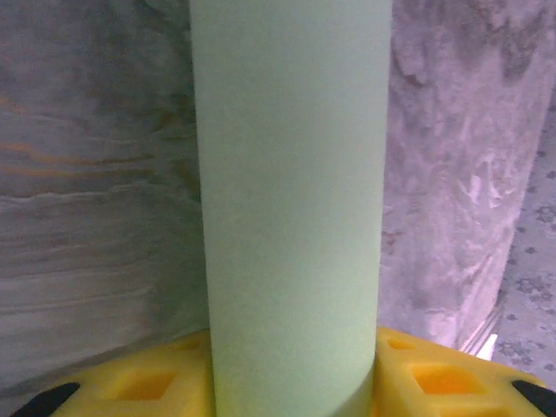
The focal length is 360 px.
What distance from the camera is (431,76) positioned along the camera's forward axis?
6.97 inches

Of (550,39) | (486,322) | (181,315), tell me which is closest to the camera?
(181,315)

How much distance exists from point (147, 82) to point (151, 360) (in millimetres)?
58

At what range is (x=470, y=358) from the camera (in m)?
0.070

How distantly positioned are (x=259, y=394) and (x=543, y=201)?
59.8 centimetres

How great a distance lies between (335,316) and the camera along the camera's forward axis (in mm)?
66

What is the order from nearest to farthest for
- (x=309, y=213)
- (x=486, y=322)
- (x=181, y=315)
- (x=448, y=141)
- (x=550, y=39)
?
1. (x=309, y=213)
2. (x=181, y=315)
3. (x=448, y=141)
4. (x=550, y=39)
5. (x=486, y=322)

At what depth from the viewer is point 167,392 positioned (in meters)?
0.062

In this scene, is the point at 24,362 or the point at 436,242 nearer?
the point at 24,362

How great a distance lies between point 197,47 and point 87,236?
4.6cm

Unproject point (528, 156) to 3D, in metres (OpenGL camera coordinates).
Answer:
(0.288, 0.060, -0.406)

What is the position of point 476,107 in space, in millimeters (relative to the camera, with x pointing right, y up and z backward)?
(132, 67, -237)

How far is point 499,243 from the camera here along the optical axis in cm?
41.1

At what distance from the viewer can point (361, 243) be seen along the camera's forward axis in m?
0.066

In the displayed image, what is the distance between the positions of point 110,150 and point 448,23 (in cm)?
17.5

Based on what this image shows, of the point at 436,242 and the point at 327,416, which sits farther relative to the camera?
the point at 436,242

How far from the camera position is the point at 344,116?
0.059m

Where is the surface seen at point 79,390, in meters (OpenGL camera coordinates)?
(-0.034, -0.031, -0.063)

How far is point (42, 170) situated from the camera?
2.73 inches

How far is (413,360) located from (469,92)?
0.668 feet

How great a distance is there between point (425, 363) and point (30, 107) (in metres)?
0.087

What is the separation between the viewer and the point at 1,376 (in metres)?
0.073

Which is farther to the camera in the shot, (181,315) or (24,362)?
(181,315)
